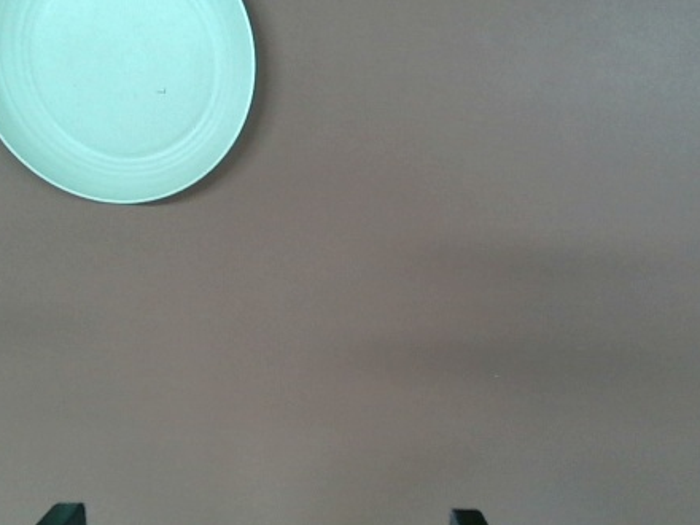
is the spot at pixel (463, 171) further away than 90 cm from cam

no

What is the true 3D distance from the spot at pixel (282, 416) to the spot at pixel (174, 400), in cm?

I get 10.8 cm.

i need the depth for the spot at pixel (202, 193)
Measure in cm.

Roughly 54.2 cm from the viewpoint.

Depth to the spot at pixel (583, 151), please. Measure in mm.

Approximately 561 mm.

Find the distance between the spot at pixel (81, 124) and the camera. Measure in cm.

About 51.3 cm from the camera.

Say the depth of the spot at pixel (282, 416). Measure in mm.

Roughly 608 mm from the viewpoint.

